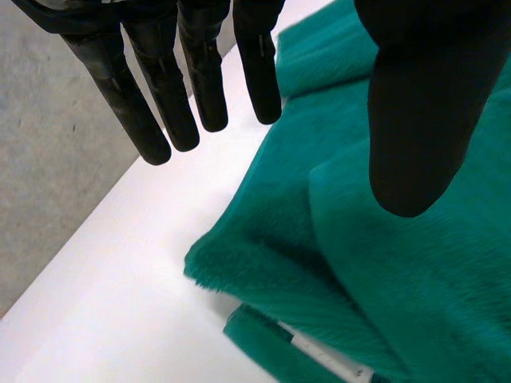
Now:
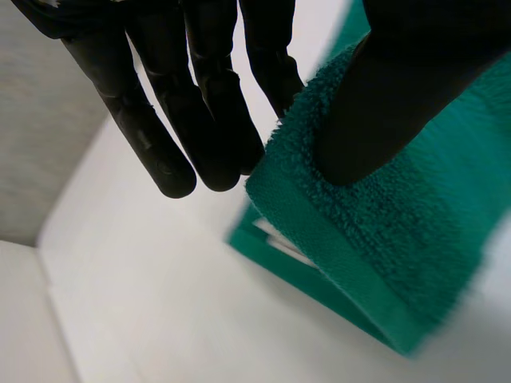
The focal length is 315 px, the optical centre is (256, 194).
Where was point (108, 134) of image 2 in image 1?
[97, 221]
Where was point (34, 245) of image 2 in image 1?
out of view
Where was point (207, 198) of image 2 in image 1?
[227, 370]
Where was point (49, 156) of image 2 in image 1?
[14, 244]
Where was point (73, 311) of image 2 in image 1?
out of view
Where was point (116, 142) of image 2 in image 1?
[103, 233]
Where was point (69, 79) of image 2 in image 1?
[61, 151]
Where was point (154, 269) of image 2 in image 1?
out of view
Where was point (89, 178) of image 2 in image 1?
[59, 278]
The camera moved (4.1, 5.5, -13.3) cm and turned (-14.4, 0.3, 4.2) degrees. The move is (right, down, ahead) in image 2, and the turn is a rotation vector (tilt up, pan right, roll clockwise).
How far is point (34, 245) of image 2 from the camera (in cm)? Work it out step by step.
Same point in image 1: out of view, so can't triangulate
Estimated depth ≈ 60.6 cm
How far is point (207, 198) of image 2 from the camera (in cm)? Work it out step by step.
Same point in image 1: (227, 370)
Lens distortion: small
With the camera's turn undone = (227, 370) rotated by (14.4, -0.3, -4.2) degrees = (237, 279)
Disparity in y = 279 - 198 = 81 px
Pixels from centre = 279 - 194 = 85 px
Depth = (focal length × move down - pixels from centre × move ahead) / disparity = (315 × 5.5 - 85 × (-13.3)) / 81 = (1732.5 - (-1130.5)) / 81 = 2863 / 81 = 35.3 cm
